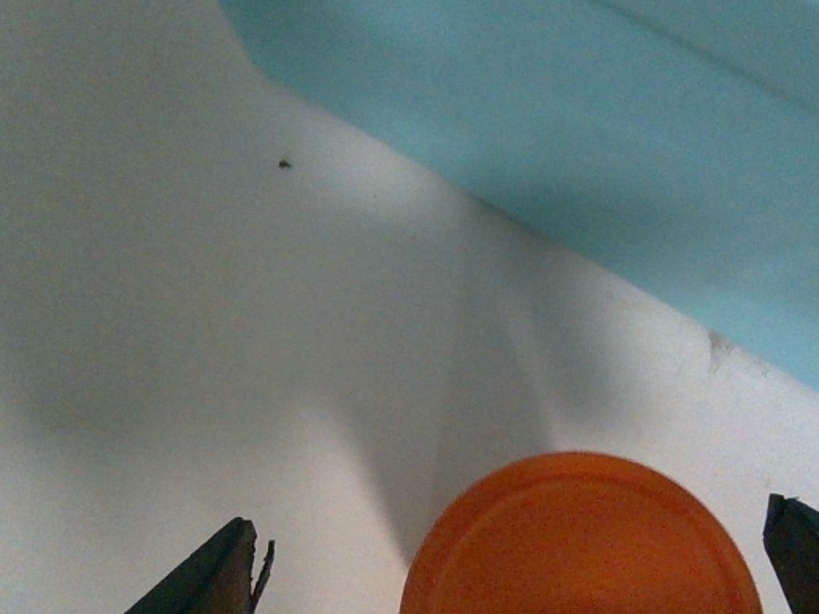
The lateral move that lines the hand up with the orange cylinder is 1.2 cm to the right.
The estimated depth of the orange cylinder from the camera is 8.3 cm.
